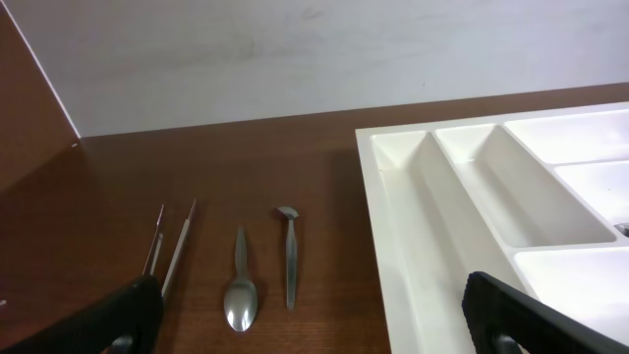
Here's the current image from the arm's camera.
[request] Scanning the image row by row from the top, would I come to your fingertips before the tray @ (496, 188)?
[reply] No.
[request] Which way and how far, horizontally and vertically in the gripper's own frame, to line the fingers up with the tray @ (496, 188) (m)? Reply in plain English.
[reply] Aligning the claw with the tray @ (496, 188) in the gripper frame takes 0.210 meters to the right and 0.101 meters down.
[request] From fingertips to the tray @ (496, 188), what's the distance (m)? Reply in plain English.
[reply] The Euclidean distance from the gripper fingertips to the tray @ (496, 188) is 0.346 meters.
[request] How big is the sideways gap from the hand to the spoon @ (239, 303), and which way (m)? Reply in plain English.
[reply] Laterally, the spoon @ (239, 303) lies away from the gripper tips by 0.062 meters to the left.
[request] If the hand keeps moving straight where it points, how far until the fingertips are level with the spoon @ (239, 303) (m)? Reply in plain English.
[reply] The remaining forward travel before the fingers are even with the spoon @ (239, 303) is 0.117 meters.
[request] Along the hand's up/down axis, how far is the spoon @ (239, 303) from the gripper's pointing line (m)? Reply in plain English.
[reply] From the hand camera's perspective, the spoon @ (239, 303) is offset from the gripper centerline by 0.134 meters down.
